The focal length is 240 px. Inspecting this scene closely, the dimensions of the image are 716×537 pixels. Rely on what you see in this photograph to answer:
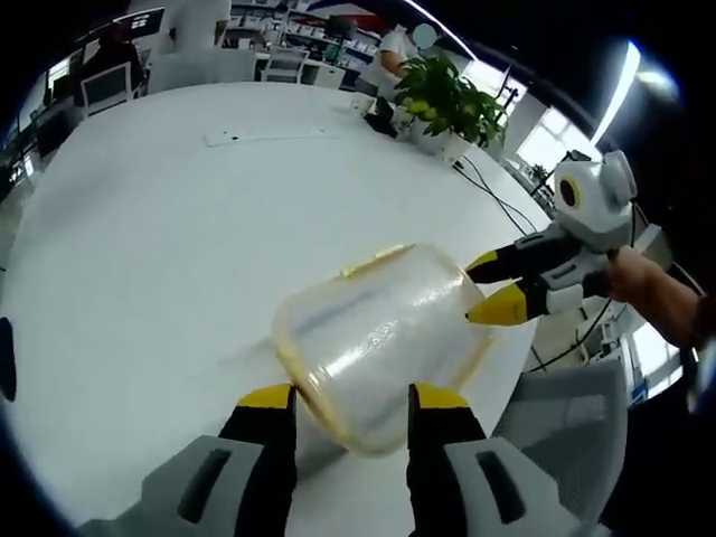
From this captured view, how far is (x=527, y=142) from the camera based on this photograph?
11.077 ft

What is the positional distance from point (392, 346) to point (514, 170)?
129.98 inches

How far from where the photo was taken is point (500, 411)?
218mm

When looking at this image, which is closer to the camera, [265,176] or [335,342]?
[335,342]

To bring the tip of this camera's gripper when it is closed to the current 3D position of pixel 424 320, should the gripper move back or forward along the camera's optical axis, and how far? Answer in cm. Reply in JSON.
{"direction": "forward", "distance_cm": 3.3}

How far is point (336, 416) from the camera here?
0.353 feet

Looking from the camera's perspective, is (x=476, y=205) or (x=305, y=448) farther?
(x=476, y=205)

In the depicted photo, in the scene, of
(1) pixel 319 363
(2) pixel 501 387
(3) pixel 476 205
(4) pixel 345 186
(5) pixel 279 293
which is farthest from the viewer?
(3) pixel 476 205

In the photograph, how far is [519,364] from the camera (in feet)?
0.91

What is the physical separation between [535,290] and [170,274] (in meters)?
0.30

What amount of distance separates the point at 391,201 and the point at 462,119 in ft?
1.42

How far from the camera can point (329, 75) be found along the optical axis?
225.8cm

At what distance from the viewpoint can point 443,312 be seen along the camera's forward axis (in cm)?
16.6

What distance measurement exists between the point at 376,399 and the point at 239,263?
17.3 cm

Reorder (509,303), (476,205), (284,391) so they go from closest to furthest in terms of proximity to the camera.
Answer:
(284,391) → (509,303) → (476,205)

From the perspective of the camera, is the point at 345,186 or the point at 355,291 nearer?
the point at 355,291

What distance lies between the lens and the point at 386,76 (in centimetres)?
101.4

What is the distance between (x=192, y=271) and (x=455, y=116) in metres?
0.71

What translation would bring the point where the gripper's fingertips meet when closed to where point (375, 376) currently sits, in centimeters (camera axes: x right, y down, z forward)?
(1.4, 0.6, 0.1)

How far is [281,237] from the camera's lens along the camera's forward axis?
0.25m

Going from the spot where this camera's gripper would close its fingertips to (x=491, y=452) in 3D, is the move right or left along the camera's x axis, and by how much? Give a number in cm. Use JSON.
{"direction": "right", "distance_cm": 4.3}

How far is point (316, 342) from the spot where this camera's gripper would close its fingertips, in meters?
0.02

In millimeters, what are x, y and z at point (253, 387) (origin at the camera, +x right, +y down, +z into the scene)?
(-77, 84, 154)

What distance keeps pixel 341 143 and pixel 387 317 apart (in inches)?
17.09

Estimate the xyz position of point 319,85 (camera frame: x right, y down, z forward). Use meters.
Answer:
(-0.466, -2.527, 2.347)

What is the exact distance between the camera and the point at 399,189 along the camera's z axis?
1.356 feet

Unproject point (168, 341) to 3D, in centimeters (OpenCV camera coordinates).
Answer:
(-15.0, 5.2, 14.2)
